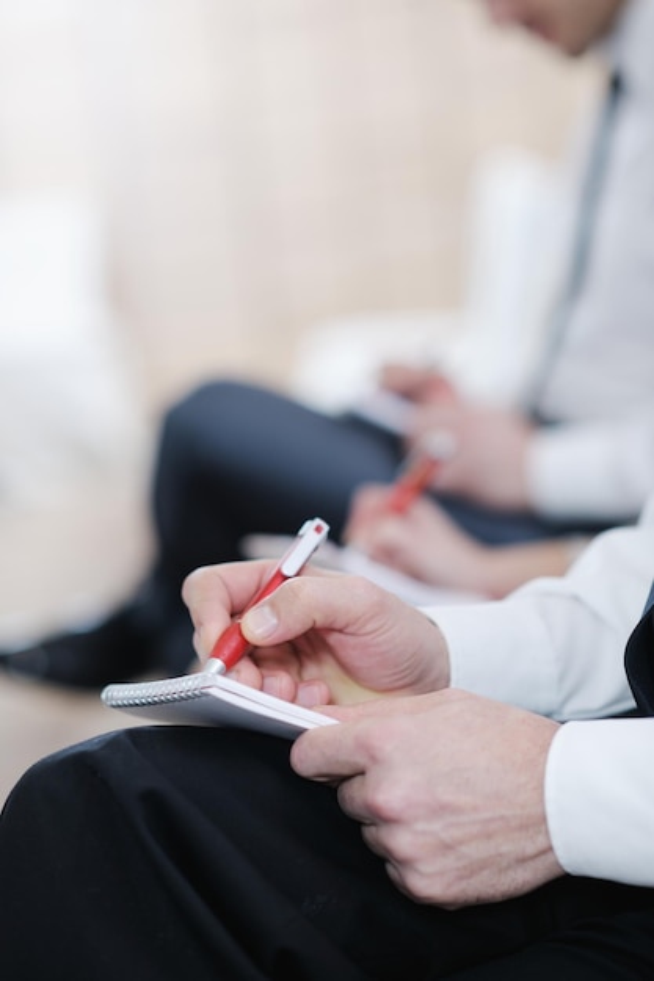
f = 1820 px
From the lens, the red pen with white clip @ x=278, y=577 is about 111.2cm away.
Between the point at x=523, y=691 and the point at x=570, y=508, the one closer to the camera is the point at x=523, y=691.
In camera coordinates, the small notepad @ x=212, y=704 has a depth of 103.5cm.
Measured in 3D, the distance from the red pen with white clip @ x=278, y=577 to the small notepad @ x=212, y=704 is 10.9cm.
